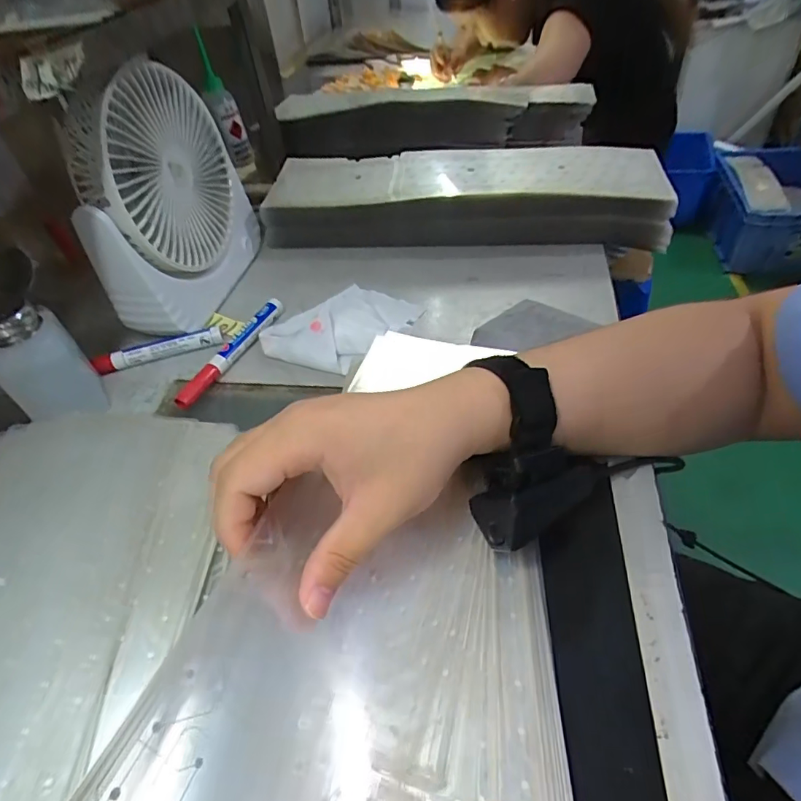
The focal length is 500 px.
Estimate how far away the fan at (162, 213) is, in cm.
45.8
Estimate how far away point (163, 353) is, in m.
0.450
